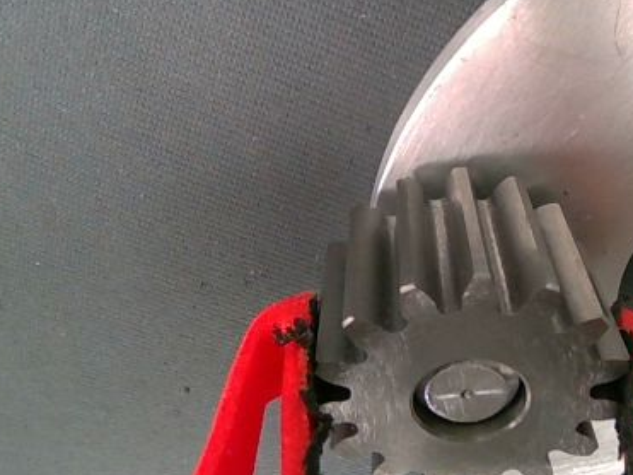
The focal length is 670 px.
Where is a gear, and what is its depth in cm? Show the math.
Location: (468, 334)
Opposite edges: (315, 359), (604, 305)
Apparent span = sqrt((604 - 315)^2 + (359 - 305)^2) = 294 px
True span ≈ 3.6 cm
Distance = focal length * true span / apparent span = 670 * 3.6 / 294 = 8.2 cm
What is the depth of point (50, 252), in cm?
12.4
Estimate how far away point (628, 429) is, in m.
0.082
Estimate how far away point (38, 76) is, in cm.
10.7
